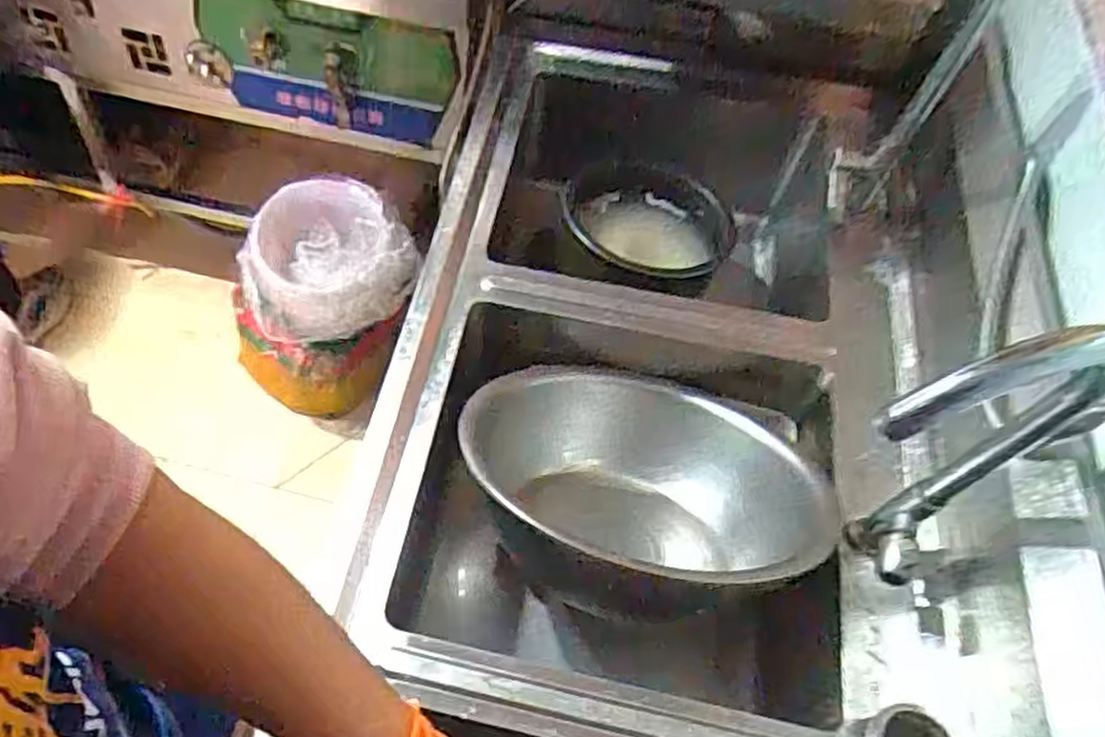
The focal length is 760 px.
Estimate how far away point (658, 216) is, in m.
0.997
